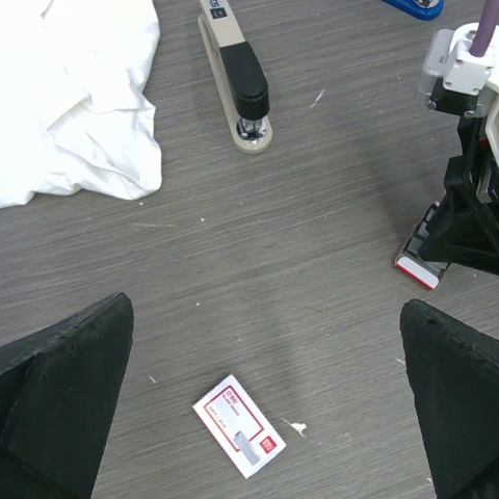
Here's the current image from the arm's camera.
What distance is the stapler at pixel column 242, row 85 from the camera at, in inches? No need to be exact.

That's 14 in.

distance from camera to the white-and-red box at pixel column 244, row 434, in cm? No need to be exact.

Roughly 34 cm.

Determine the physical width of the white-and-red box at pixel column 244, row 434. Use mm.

The white-and-red box at pixel column 244, row 434: about 38 mm.

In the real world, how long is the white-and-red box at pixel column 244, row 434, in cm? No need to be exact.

7 cm, roughly.

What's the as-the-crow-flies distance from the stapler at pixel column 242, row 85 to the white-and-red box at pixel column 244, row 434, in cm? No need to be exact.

I get 27 cm.

